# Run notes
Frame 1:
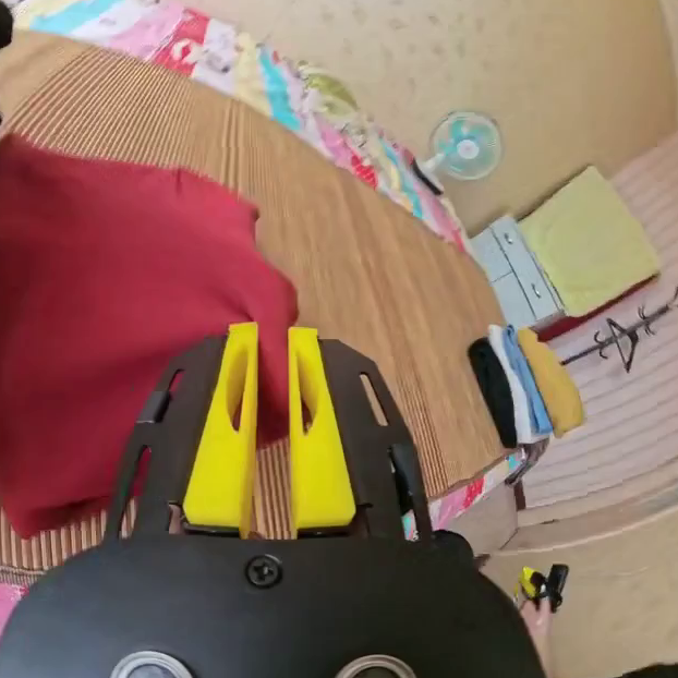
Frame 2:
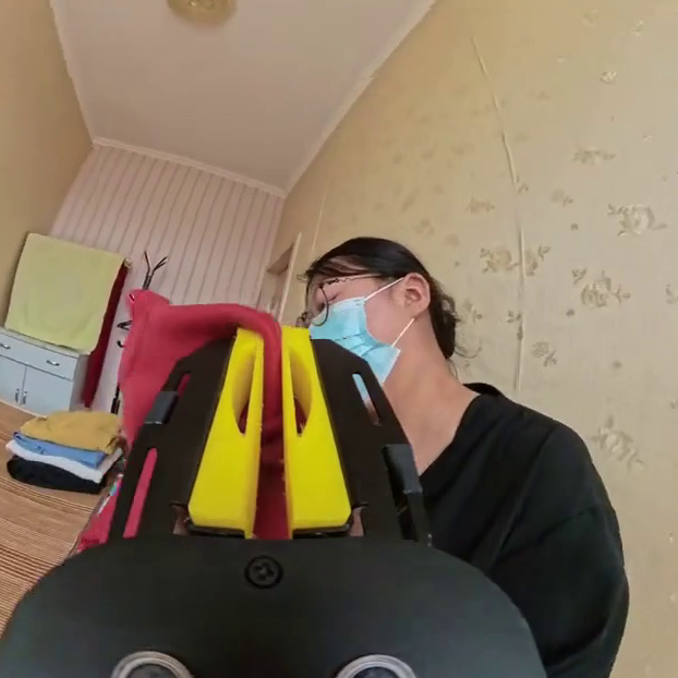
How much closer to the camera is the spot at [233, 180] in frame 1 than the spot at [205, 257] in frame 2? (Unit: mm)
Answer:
2860 mm
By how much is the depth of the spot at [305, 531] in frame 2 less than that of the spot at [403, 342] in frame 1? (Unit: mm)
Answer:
591 mm
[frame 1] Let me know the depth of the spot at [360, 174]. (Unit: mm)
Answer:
Approx. 955 mm
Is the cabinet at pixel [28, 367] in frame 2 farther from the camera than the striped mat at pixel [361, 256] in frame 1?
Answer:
Yes
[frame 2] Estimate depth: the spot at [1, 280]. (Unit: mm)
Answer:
Approx. 1659 mm
